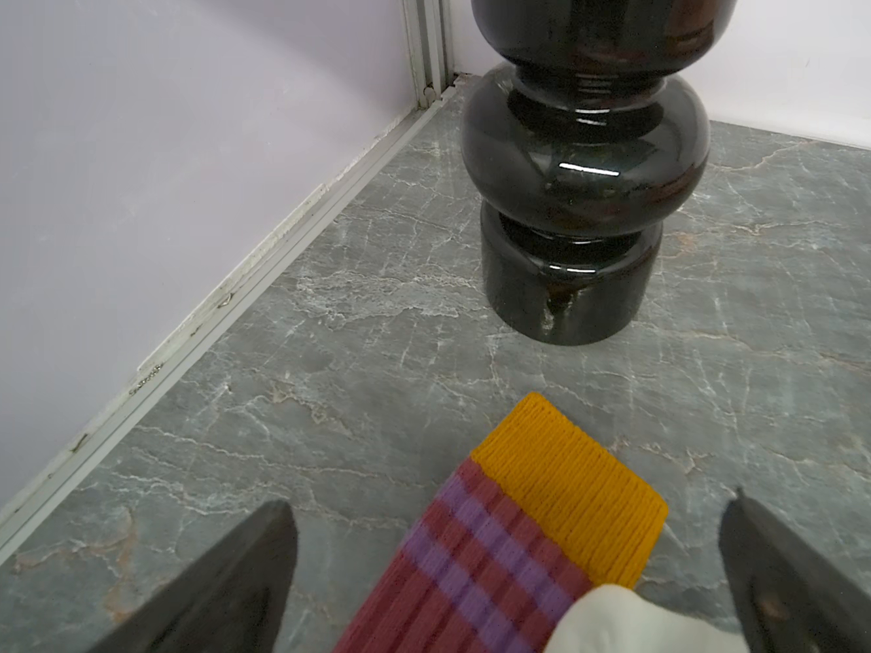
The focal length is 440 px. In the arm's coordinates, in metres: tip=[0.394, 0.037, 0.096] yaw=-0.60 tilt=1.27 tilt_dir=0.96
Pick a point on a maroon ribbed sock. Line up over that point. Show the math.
Maroon ribbed sock: at (478, 576)
Going straight down, the gripper lands at: (496, 610)
Offset right in the image ≈ -0.005 m
Offset up in the image ≈ 0.010 m
Image right, in the arm's axes = (cos(yaw), sin(yaw)) = (cos(-0.60), sin(-0.60)) = (0.825, -0.565)
Image up, in the arm's axes = (-sin(yaw), cos(yaw)) = (0.565, 0.825)
Move = offset right × image right + offset up × image up = -0.005 × (0.825, -0.565) + 0.010 × (0.565, 0.825) = (0.002, 0.011) m
New position = tip + move = (0.394, 0.037) + (0.002, 0.011) = (0.396, 0.048) m
Distance to move = √(0.002² + 0.011²) = 0.011 m
Lined up before moving (within 0.02 m)? 0.011 < 0.02, so yes
